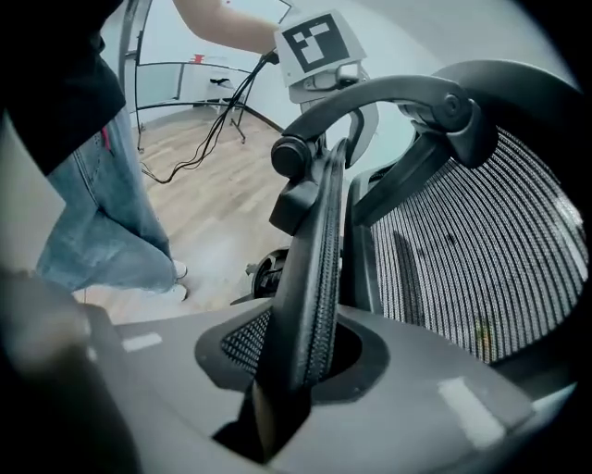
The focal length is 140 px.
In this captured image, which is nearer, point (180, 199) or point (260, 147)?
point (180, 199)

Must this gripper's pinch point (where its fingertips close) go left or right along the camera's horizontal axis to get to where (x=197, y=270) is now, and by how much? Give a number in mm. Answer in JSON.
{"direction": "left", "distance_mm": 657}

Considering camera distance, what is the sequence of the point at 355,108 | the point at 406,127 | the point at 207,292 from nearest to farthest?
the point at 355,108 → the point at 207,292 → the point at 406,127

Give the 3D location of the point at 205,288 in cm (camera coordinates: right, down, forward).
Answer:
(-59.4, 35.8, 78.5)

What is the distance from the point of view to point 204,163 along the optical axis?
1.206 meters

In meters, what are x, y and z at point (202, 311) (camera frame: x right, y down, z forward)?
(-0.593, 0.489, 0.711)

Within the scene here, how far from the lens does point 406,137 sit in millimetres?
1380

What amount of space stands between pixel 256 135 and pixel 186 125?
1.037m

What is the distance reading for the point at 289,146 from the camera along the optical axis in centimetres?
13.4

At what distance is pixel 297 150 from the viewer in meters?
0.135

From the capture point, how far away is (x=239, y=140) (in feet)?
5.344

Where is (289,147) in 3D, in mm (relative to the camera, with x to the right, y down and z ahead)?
(-8, -90, 134)

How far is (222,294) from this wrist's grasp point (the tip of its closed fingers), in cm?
93.3

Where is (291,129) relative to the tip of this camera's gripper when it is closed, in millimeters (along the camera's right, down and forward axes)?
(1, -175, 35)

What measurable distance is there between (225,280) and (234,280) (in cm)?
6.4

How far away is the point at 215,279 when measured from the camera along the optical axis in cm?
84.3

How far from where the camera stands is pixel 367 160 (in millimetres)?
1853

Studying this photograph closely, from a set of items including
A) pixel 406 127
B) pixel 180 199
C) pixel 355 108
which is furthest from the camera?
pixel 406 127

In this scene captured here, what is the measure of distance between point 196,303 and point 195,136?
183.3cm

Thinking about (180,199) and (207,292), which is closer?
(207,292)

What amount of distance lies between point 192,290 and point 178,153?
54.37 inches

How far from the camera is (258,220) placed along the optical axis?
4.000ft

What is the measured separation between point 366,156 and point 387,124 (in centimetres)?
55.3

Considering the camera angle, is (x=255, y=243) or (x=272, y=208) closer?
(x=255, y=243)

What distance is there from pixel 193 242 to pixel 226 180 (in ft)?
2.293

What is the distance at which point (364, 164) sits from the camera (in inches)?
75.16

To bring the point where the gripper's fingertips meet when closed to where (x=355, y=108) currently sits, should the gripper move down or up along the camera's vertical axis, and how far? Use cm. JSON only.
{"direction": "up", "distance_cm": 20.9}
